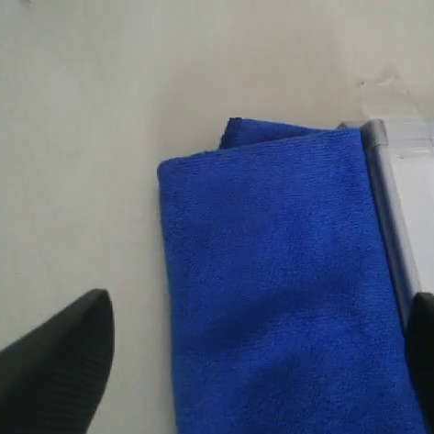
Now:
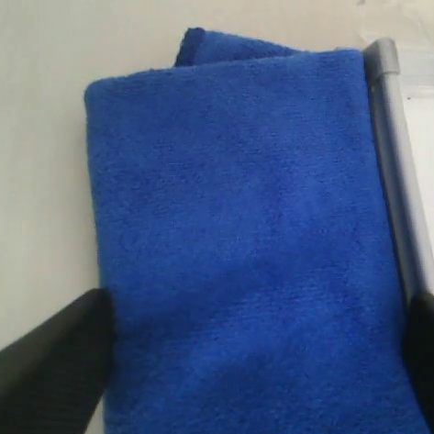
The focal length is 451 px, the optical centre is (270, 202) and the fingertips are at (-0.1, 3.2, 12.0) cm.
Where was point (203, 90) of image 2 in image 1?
[243, 165]
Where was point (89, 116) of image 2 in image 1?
[161, 186]
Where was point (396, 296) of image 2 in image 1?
[394, 315]
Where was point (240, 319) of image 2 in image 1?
[275, 332]
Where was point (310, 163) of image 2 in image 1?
[323, 215]
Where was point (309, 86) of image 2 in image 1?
[320, 158]
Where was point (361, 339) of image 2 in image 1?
[367, 347]
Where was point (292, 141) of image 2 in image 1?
[309, 199]
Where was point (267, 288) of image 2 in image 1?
[294, 310]
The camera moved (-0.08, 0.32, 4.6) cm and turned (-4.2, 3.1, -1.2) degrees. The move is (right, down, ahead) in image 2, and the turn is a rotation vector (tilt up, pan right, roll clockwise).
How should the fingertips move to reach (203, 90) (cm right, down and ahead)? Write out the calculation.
Same point in image 1: (243, 165)
Lens distortion: small
With the camera's turn undone = (243, 165) rotated by (4.2, -3.1, 1.2) degrees = (219, 130)
Shift in y = 130 − 90 = 40 px
Pixels from centre = 130 − 202 = -72 px
Depth = (focal length × move down − pixels from centre × move ahead) ÷ shift = (451 × 0.32 − (-72) × 4.6) ÷ 40 = (144.32 − (-331.2)) ÷ 40 = 475.52 ÷ 40 = 11.9 cm
Right of the camera = (x − centre x) × depth ÷ focal length = (203 − 270) × 11.9 ÷ 451 = -1.8 cm
Down from the camera = (y − centre y) × depth ÷ focal length = (90 − 202) × 11.9 ÷ 451 = -3.0 cm
From the fingertips = (right, down, depth) − fingertips = (-1.8, -3.0, 11.9) − (-0.1, 3.2, 12.0) = (-1.7, -6.2, -0.1) cm
Between the fingers? no
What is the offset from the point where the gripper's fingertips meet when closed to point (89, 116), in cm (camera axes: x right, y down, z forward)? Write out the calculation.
Same point in image 1: (161, 186)
Lens distortion: small
With the camera's turn undone = (161, 186) rotated by (4.2, -3.1, 1.2) degrees = (135, 150)
Shift in x = 135 − 89 = 46 px
Pixels from centre = 135 − 270 = -135 px
Depth = (focal length × move right − pixels from centre × move ahead) ÷ shift = (451 × (-0.08) − (-135) × 4.6) ÷ 46 = (-36.08 − (-621)) ÷ 46 = 584.92 ÷ 46 = 12.7 cm
Right of the camera = (x − centre x) × depth ÷ focal length = (89 − 270) × 12.7 ÷ 451 = -5.1 cm
Down from the camera = (y − centre y) × depth ÷ focal length = (116 − 202) × 12.7 ÷ 451 = -2.4 cm
From the fingertips = (right, down, depth) − fingertips = (-5.1, -2.4, 12.7) − (-0.1, 3.2, 12.0) = (-5.0, -5.6, 0.7) cm
Between the fingers? no
